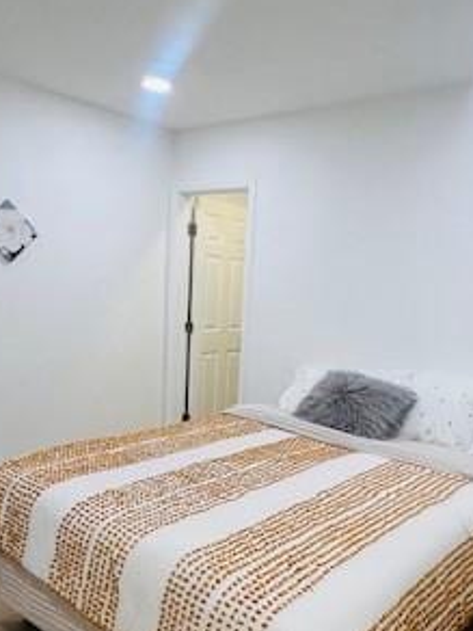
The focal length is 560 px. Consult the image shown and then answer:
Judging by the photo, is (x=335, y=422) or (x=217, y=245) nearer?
(x=335, y=422)

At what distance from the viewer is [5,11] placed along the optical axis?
107 inches

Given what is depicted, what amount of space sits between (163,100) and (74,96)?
0.55 metres

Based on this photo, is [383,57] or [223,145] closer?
[383,57]

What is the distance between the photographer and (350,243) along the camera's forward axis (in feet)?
11.4

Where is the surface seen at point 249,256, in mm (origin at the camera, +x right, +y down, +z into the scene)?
(108, -371, 3966)

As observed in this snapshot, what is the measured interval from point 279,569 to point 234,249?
3804mm

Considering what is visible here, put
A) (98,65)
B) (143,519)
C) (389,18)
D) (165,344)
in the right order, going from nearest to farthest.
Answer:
(143,519) < (389,18) < (98,65) < (165,344)

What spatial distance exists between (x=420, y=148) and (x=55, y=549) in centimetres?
273

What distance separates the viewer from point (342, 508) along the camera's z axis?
72.4 inches

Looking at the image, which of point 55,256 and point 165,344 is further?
point 165,344

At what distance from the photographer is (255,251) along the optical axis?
394 cm

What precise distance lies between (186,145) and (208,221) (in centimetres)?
60

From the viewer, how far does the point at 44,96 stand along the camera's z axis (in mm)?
3721

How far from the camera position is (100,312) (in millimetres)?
4102

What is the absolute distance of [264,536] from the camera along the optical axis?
159 cm

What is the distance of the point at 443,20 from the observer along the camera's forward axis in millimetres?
2443

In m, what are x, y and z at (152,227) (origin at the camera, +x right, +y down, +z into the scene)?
(-0.61, -0.60, 4.37)

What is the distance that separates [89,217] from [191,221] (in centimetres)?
84

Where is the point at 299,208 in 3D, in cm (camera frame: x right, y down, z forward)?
(42, -65, 372)

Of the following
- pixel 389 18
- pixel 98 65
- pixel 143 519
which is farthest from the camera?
pixel 98 65

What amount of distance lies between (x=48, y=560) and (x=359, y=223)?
8.32 ft

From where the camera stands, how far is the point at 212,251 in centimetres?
476
